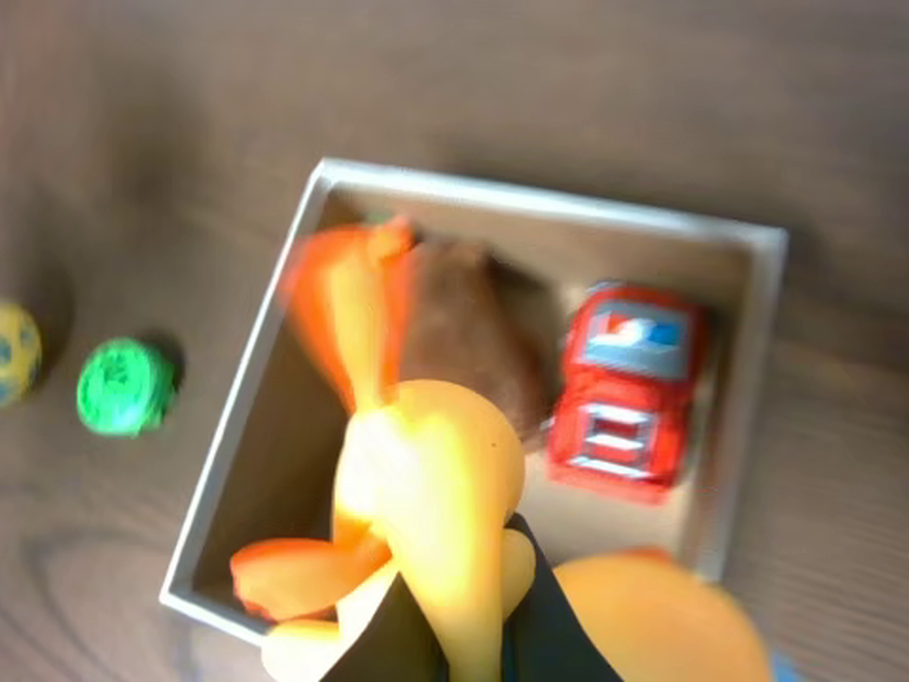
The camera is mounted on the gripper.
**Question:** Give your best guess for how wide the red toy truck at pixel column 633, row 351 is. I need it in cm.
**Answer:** roughly 5.0 cm

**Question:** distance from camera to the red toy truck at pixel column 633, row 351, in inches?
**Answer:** roughly 9.5 in

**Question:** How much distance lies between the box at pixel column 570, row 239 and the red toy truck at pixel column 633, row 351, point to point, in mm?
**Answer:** roughly 52 mm

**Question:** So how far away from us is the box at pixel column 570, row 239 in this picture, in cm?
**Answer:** roughly 25.3 cm

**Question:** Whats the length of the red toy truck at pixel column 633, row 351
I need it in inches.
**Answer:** roughly 3.3 in

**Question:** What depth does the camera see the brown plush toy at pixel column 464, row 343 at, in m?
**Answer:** roughly 0.260 m

